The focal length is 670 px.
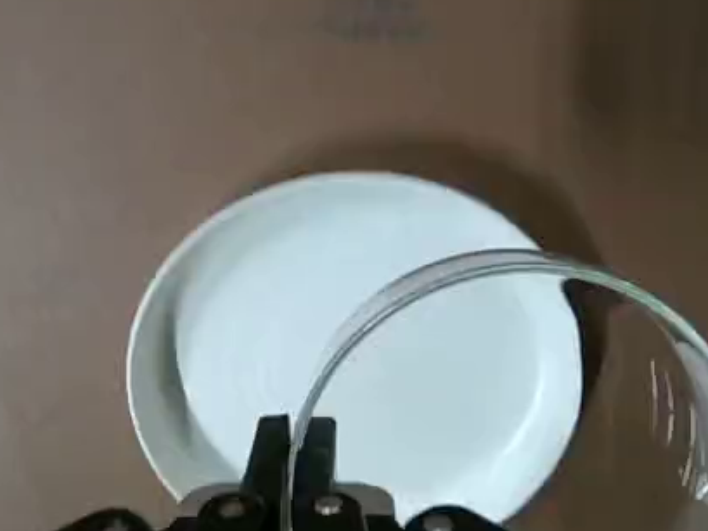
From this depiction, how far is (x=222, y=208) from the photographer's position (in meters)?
0.26

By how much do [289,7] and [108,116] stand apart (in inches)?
3.16

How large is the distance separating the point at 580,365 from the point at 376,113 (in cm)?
13.0

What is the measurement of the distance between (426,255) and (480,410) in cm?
7.7

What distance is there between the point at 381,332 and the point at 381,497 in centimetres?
14.1

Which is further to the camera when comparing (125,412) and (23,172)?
(125,412)

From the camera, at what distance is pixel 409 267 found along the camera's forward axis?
271 millimetres

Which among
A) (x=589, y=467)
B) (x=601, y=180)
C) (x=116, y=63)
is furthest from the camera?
(x=589, y=467)

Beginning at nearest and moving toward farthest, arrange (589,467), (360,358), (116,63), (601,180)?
1. (116,63)
2. (601,180)
3. (360,358)
4. (589,467)

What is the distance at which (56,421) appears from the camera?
30.0 cm

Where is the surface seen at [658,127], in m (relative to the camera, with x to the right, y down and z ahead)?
(0.116, -0.053, 0.254)

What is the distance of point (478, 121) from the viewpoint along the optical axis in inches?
9.90

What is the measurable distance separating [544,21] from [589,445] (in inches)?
7.41

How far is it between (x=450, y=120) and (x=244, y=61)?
0.262 feet

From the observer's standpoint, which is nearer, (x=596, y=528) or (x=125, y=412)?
(x=125, y=412)

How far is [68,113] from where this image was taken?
0.25 meters

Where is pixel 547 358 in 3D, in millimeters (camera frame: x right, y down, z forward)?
(80, 38, 281)

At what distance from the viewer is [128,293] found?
0.907ft

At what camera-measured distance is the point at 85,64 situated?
0.786 feet

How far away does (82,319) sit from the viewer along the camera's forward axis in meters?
0.28

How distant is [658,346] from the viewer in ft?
0.96

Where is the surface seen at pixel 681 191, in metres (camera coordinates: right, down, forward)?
(0.129, -0.030, 0.264)
